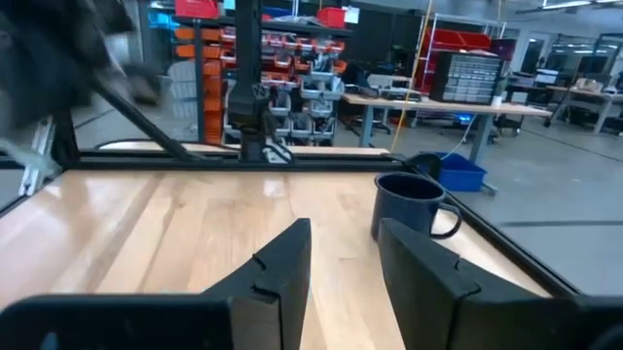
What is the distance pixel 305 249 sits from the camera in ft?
0.28

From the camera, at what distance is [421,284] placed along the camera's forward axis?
0.07 m

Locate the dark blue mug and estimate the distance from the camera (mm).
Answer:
(409, 206), 421 mm

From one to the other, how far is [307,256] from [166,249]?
1.255ft

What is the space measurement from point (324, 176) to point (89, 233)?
0.43 meters

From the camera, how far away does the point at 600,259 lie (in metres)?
2.00

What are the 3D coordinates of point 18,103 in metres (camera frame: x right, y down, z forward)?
(-0.238, -0.059, 0.250)

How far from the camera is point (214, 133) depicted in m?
2.71

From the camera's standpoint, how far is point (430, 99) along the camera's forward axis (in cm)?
261.3

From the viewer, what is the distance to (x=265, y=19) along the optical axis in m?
2.15

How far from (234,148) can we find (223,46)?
1.96 m

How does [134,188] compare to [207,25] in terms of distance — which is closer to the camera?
[134,188]

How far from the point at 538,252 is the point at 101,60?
8.080 ft

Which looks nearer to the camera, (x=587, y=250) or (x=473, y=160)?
(x=587, y=250)

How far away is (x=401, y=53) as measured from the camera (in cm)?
387.6

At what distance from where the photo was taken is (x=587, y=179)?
3420 millimetres

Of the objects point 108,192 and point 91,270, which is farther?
point 108,192

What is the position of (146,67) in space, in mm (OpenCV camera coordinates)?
(-159, -104, 295)
